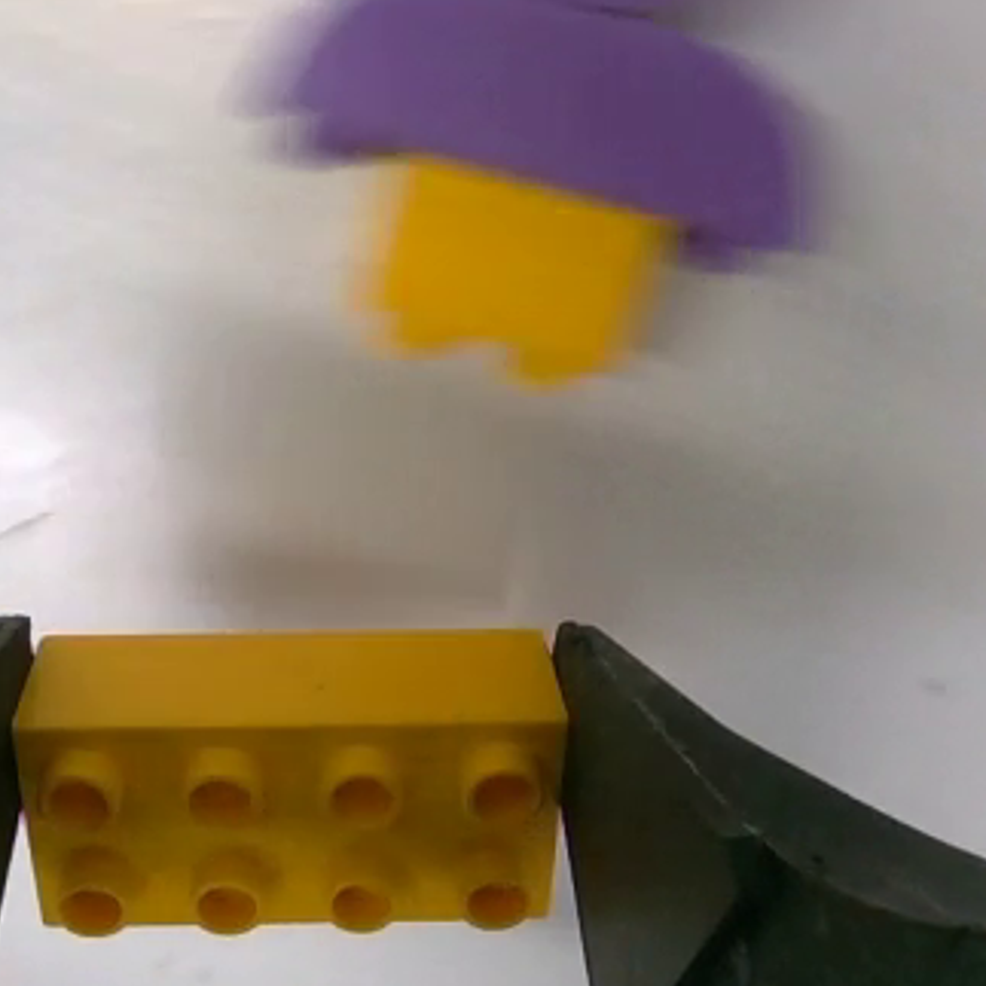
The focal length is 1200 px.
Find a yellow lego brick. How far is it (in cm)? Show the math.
Position in the image: (227, 783)
Edges: (290, 634), (293, 921)
Apparent span = sqrt((293 - 290)**2 + (921 - 634)**2) = 287 px
Actual span ~ 3.4 cm
Distance = focal length * actual span / apparent span = 1200 * 3.4 / 287 = 14.2 cm
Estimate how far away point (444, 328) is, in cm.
14.1
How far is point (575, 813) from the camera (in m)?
0.131
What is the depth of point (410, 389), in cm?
17.7
